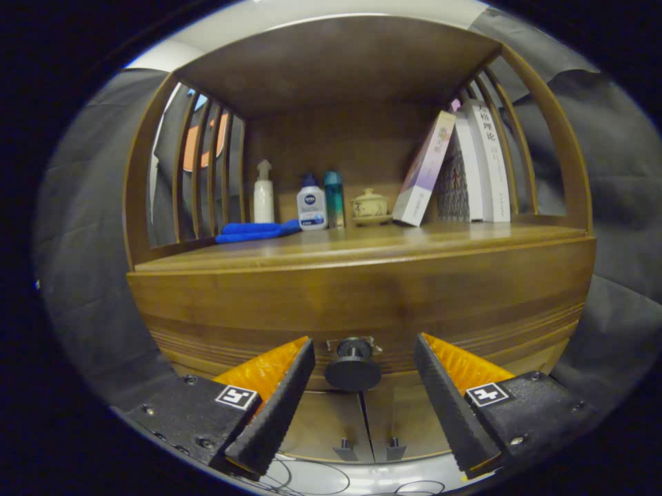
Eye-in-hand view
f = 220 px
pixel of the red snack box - not found
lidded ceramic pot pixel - (369, 204)
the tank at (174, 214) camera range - not found
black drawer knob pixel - (353, 365)
